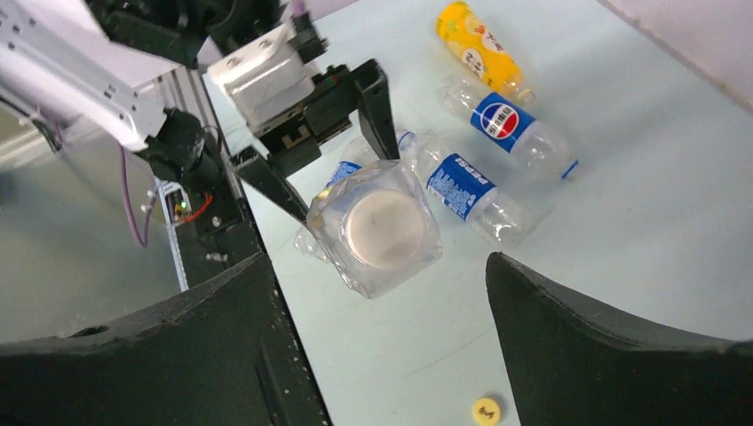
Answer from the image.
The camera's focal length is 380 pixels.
Of the white cap @ (385,226) and the bottle @ (527,138), the more compact one in real life is the white cap.
The white cap @ (385,226) lies, in relation to the bottle @ (527,138), on the left side of it in the image.
Vertical direction in the photo, the bottle @ (527,138) to the white cap @ (385,226): down.
depth from camera, the bottle @ (527,138) vs the white cap @ (385,226): farther
